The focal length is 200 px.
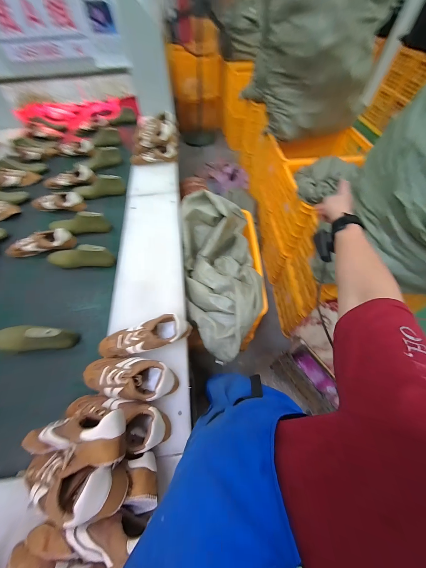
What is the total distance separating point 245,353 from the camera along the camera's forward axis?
1.316 m

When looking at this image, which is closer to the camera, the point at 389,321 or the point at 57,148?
the point at 389,321

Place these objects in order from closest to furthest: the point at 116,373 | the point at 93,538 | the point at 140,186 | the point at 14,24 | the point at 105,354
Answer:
the point at 93,538 → the point at 116,373 → the point at 105,354 → the point at 140,186 → the point at 14,24

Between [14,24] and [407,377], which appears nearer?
[407,377]

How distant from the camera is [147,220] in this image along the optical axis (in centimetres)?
89.9

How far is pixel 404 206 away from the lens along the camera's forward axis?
523 mm

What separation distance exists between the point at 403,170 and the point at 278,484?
0.732m

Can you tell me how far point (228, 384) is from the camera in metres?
0.527

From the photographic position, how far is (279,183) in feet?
4.065

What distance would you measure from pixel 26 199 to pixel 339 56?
1.826 metres

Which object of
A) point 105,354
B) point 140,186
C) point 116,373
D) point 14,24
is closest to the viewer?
point 116,373

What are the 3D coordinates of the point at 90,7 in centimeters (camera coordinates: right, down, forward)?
(-67.5, -151.6, 109.4)

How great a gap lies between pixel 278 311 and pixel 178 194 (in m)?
1.011

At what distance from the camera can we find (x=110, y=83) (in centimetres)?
136.5

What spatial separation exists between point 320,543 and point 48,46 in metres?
2.169

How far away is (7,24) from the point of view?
1118 mm

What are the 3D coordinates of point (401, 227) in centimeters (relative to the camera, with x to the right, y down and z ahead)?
(52.2, -15.5, 55.1)

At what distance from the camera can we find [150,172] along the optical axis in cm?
107.9

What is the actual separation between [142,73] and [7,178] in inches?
43.53

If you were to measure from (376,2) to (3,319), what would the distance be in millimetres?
2051

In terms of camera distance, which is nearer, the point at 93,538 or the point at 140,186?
the point at 93,538

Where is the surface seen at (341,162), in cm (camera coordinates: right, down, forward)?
(65.0, -61.9, 101.0)

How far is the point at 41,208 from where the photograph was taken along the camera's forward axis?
1.048 m
